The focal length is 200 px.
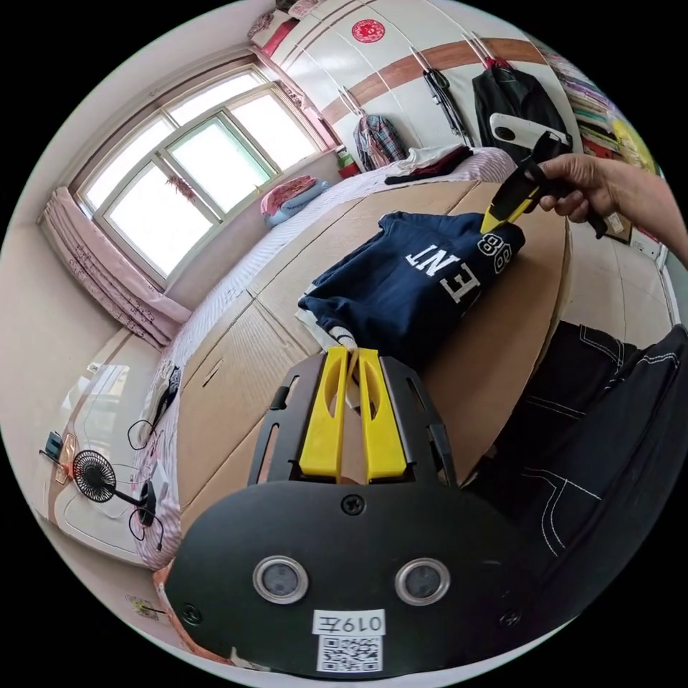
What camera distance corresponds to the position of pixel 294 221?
1652 millimetres

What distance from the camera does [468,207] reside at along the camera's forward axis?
1.342ft

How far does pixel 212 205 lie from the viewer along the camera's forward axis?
205.6 cm

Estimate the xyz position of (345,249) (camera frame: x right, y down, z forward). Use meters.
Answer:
(-0.010, -0.308, 0.590)

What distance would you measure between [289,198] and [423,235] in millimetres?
2375

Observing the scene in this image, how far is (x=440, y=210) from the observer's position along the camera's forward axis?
462 millimetres

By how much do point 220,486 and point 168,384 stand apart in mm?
1115

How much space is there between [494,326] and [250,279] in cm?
136.6

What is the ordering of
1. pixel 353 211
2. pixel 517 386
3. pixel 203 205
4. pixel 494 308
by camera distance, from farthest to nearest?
1. pixel 203 205
2. pixel 353 211
3. pixel 494 308
4. pixel 517 386

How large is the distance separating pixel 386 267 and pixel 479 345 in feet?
0.633

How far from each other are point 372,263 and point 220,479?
21.06 inches

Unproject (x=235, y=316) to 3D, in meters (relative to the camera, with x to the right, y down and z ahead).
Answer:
(-0.510, -0.143, 0.823)

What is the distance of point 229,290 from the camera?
1440mm

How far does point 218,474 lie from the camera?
1.106 ft

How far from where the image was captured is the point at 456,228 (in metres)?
0.285

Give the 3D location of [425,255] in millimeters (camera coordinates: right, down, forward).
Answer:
(116, -139, 272)

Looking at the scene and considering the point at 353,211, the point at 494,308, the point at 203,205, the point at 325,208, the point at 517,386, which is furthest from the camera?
the point at 203,205

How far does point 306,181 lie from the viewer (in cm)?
193.0

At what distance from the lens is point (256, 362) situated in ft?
1.612

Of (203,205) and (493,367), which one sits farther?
(203,205)

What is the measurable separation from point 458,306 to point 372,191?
1.102 metres

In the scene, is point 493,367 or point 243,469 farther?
point 243,469
